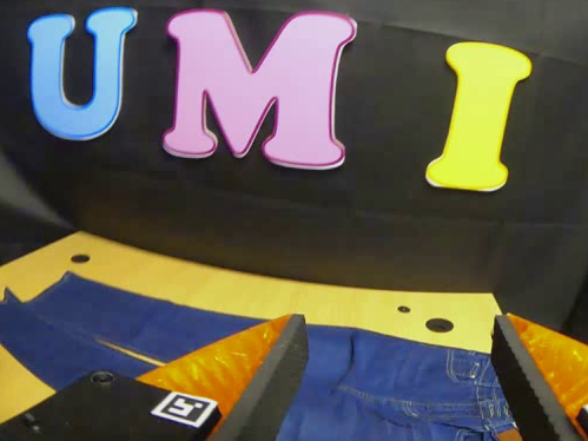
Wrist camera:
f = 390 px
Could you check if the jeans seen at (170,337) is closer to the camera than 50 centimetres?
No.

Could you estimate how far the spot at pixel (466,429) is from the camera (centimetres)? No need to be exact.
The depth is 40 centimetres.

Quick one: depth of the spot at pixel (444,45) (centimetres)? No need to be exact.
Roughly 50 centimetres from the viewpoint.

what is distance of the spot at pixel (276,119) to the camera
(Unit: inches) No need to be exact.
That's 25 inches.

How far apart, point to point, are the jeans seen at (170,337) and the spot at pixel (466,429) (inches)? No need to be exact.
I get 19 inches.

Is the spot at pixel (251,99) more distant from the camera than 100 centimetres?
No.

